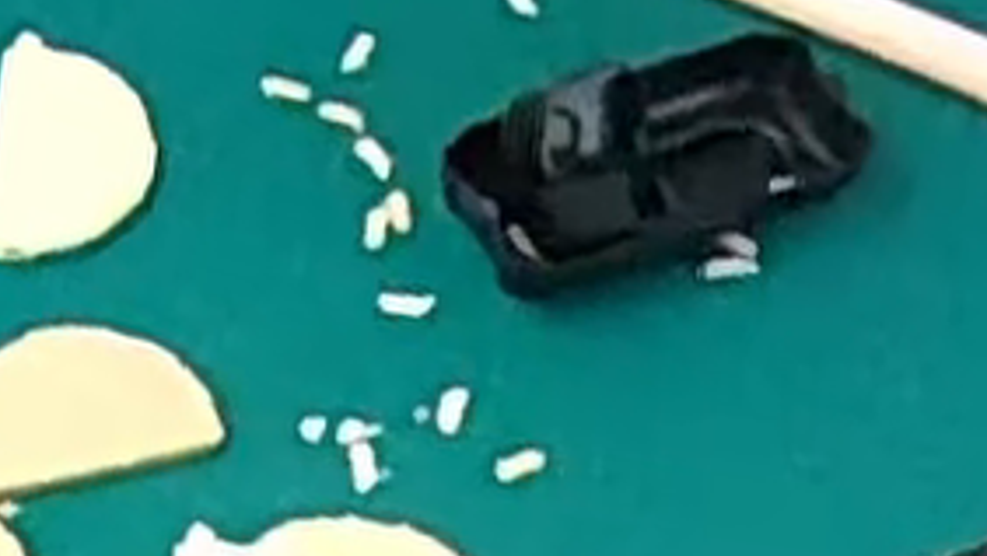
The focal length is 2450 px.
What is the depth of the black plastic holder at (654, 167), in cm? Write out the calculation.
Opposite edges: (454, 216), (859, 112)
True span ≈ 11.1 cm
Span in pixels = √((859 - 454)² + (216 - 112)²) = 418 px
Depth = focal length × true span / span in pixels = 2450 × 11.1 / 418 = 65.1 cm
